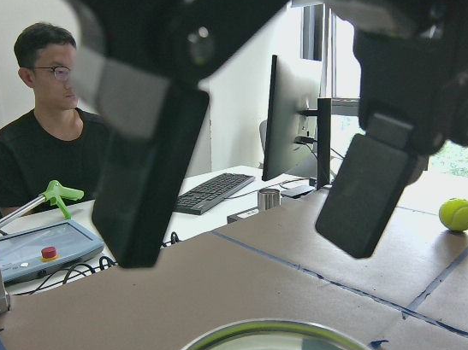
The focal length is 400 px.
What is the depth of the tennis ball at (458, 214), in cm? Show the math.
Physical size ≈ 6.2 cm
Edges: (458, 198), (458, 230)
Size in the image = 230 - 198 = 32 px
Depth = focal length × physical size / size in the image = 400 × 6.2 / 32 = 77.5 cm
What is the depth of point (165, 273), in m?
0.632
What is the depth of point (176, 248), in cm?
72.5
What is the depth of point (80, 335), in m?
0.481
